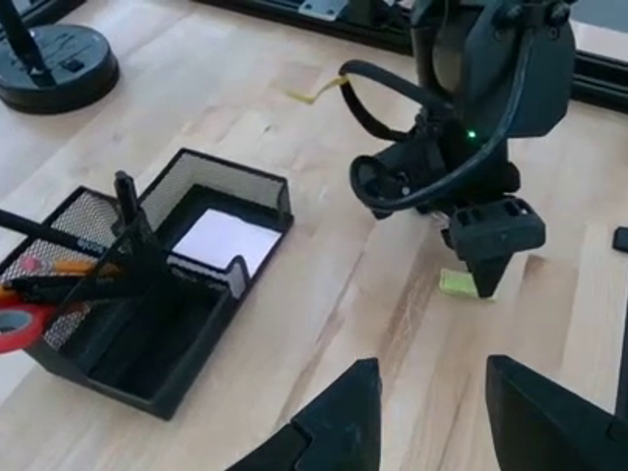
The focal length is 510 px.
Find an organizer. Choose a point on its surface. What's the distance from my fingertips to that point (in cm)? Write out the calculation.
Where the fingertips would meet: pixel (430, 373), depth ≈ 11.0 cm
Organizer: pixel (128, 347), depth ≈ 37.9 cm
Ahead = object depth - fingertip depth = 37.9 - 11.0 = 26.9 cm
Right of the fingertips ≈ -20.3 cm
Down from the fingertips ≈ 2.8 cm
Distance = √(ahead² + right² + down²) = √(26.9² + (-20.3)² + 2.8²) = 33.8 cm
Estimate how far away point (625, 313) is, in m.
0.429
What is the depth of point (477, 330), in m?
0.413
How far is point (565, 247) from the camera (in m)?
0.466
